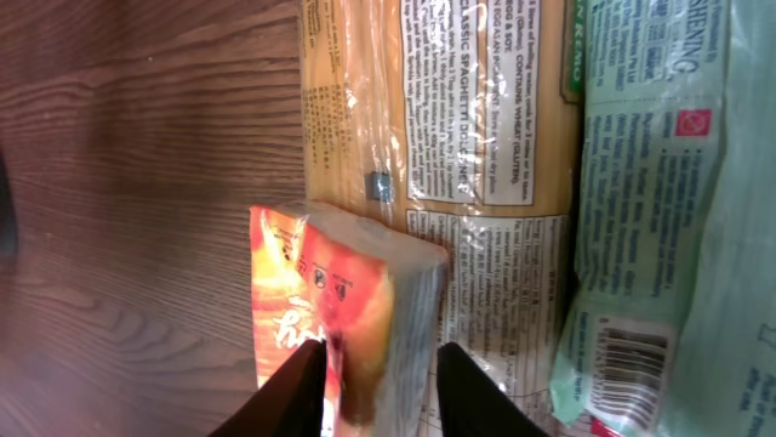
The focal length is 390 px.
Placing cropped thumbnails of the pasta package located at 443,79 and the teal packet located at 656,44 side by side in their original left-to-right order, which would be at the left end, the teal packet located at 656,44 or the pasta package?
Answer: The pasta package
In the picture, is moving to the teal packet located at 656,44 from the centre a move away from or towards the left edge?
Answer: Away from
